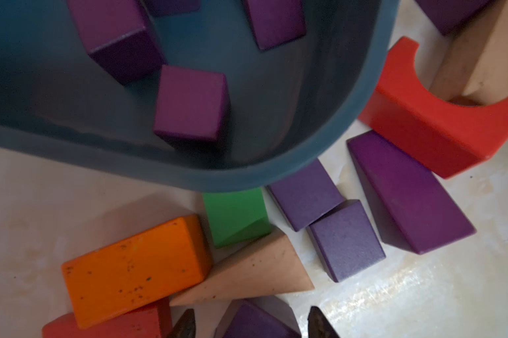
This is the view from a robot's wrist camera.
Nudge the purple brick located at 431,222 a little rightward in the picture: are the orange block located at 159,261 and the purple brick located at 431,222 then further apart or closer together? further apart
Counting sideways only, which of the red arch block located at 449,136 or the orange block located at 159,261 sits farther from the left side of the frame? the red arch block
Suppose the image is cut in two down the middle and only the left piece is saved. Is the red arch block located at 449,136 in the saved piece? no
